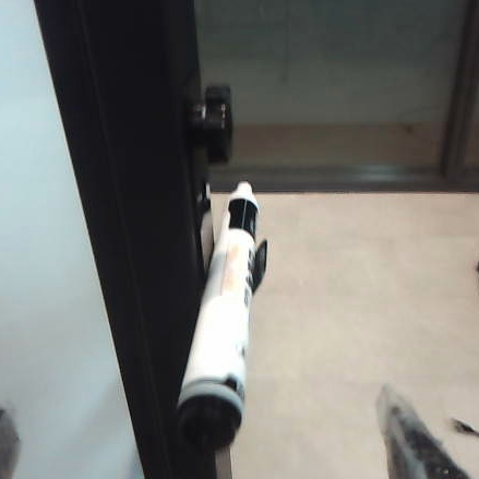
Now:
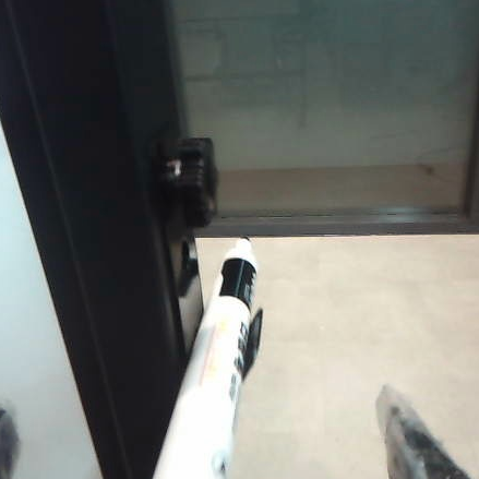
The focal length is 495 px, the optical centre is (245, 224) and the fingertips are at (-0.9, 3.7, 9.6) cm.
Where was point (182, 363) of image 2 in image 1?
[201, 279]
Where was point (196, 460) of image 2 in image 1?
[223, 346]
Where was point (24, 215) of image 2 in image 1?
[67, 156]
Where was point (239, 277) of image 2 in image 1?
[243, 214]
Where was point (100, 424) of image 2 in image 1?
[125, 345]
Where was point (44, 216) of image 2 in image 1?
[87, 153]
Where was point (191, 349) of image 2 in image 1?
[207, 269]
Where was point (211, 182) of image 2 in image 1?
[230, 127]
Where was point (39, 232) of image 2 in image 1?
[81, 171]
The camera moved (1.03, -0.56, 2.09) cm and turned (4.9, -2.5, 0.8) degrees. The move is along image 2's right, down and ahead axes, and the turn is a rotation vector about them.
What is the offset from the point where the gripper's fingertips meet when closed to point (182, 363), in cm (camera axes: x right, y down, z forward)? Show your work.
Same point in image 1: (201, 279)
Lens distortion: small
Corrected for the turn = (201, 279) rotated by (-4.9, 2.5, -0.8) degrees = (223, 323)
Disparity in x = 223 - 182 = 41 px
Pixels from centre = 223 - 245 = -22 px
Depth = (focal length × move right - pixels from centre × move ahead) / disparity = (495 × 1.03 - (-22) × 2.09) / 41 = (509.85 - (-45.98)) / 41 = 555.83 / 41 = 13.6 cm
Right of the camera = (x - centre x) × depth / focal length = (182 - 245) × 13.6 / 495 = -1.7 cm
Down from the camera = (y - centre y) × depth / focal length = (363 - 224) × 13.6 / 495 = 3.8 cm
Offset = (right, down, depth) - fingertips = (-1.7, 3.8, 13.6) - (-0.9, 3.7, 9.6) = (-0.8, 0.1, 4.0) cm
If I closed now, would that point be between the fingertips? no
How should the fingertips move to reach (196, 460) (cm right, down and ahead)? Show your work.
Same point in image 1: (223, 346)
Lens distortion: small
Corrected for the turn = (223, 346) rotated by (-4.9, 2.5, -0.8) degrees = (246, 392)
Disparity in y = 392 - 460 = -68 px
Pixels from centre = 392 - 224 = 168 px
Depth = (focal length × move down - pixels from centre × move ahead) / disparity = (495 × (-0.56) - 168 × 2.09) / (-68) = (-277.2 - 351.12) / (-68) = -628.32 / (-68) = 9.2 cm
Right of the camera = (x - centre x) × depth / focal length = (196 - 245) × 9.2 / 495 = -0.9 cm
Down from the camera = (y - centre y) × depth / focal length = (460 - 224) × 9.2 / 495 = 4.4 cm
Offset = (right, down, depth) - fingertips = (-0.9, 4.4, 9.2) - (-0.9, 3.7, 9.6) = (0.0, 0.7, -0.4) cm
If I closed now, would that point be between the fingertips? yes
